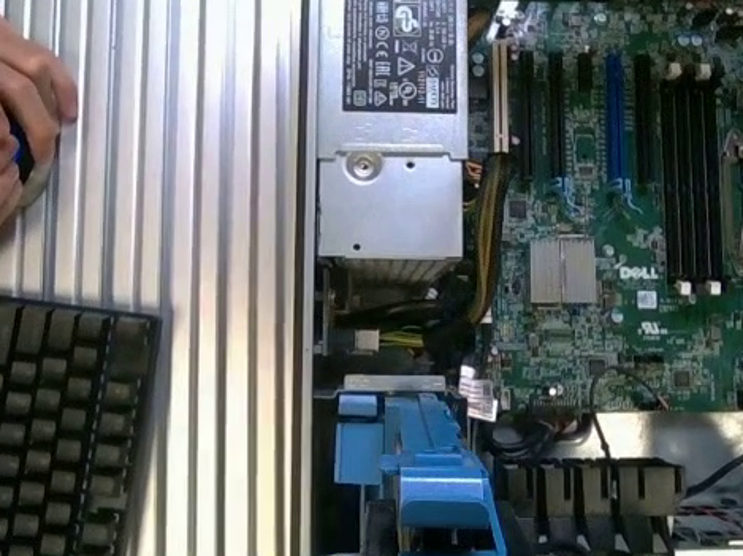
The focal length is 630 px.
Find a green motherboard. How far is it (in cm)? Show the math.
Location: (699, 208)
Opposite edges: (684, 2), (684, 409)
Span in pixels = 409 - 2 = 407 px
Physical span ~ 28.1 cm
Depth = focal length * physical span / span in pixels = 630 * 28.1 / 407 = 43.5 cm
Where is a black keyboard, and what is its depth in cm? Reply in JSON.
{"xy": [51, 382], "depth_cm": 38.5}
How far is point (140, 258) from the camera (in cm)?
42.7
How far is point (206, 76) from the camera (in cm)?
44.1
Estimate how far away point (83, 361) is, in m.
0.384
